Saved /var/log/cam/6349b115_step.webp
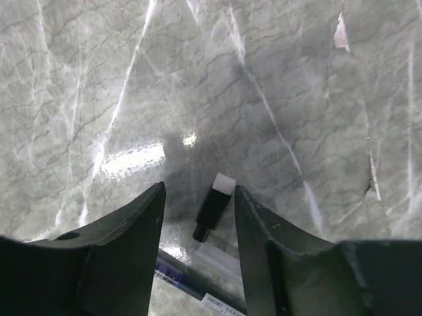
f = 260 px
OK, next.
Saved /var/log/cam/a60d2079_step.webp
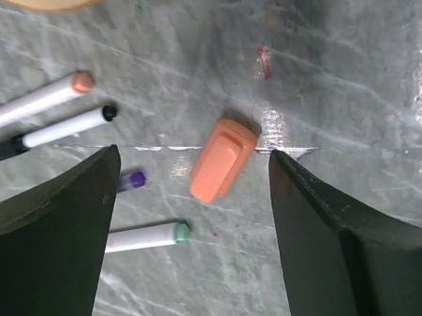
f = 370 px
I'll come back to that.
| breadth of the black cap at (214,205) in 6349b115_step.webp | 1.4 cm |
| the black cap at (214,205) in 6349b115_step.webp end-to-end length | 4.2 cm |
